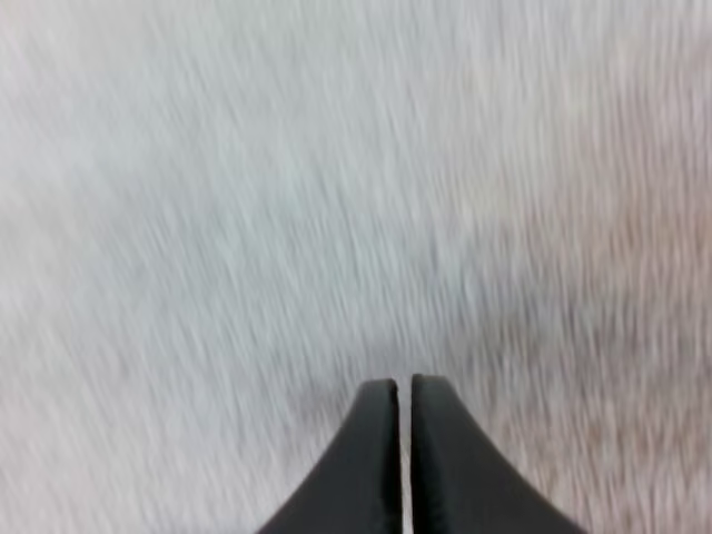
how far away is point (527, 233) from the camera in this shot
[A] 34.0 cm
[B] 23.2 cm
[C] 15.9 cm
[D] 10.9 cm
[C]
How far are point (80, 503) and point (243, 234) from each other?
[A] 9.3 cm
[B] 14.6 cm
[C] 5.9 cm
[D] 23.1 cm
[A]
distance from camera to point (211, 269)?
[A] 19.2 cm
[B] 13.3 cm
[A]
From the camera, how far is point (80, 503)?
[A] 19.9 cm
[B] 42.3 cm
[A]
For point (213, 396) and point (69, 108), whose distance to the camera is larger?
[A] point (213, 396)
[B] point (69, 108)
[B]
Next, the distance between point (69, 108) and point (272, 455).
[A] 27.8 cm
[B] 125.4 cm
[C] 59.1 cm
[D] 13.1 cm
[D]
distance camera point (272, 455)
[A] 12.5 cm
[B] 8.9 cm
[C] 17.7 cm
[C]
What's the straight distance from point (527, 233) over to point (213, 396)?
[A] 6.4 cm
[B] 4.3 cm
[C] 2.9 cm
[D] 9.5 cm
[D]
